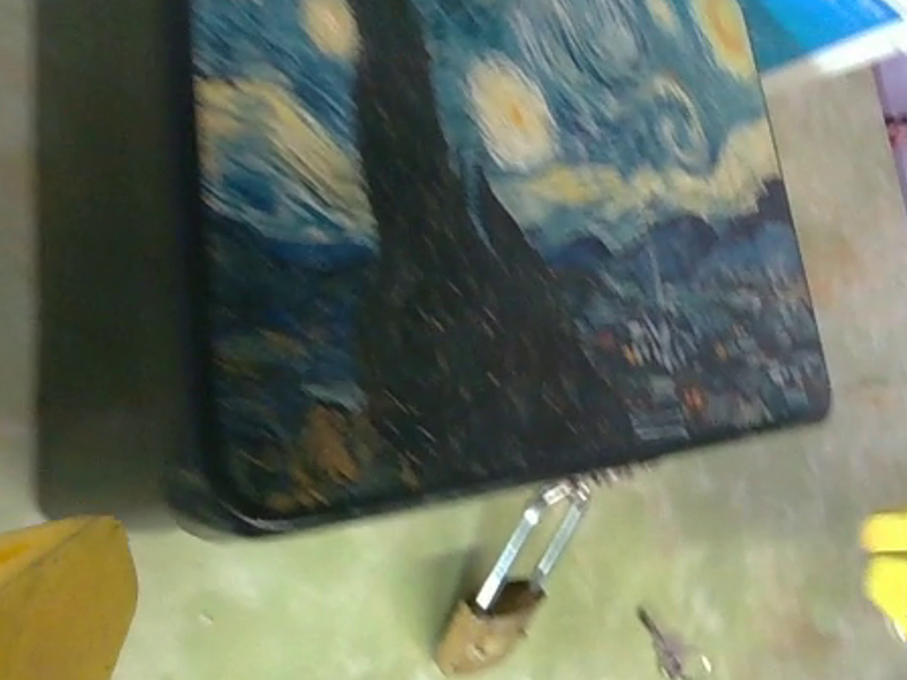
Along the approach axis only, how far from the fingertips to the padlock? About 83 millimetres
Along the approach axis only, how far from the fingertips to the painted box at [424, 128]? About 100 millimetres
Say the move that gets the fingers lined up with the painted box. Left by 24 millimetres and up by 12 millimetres
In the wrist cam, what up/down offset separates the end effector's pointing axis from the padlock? Down by 133 millimetres
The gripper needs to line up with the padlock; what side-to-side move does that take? Left by 10 millimetres
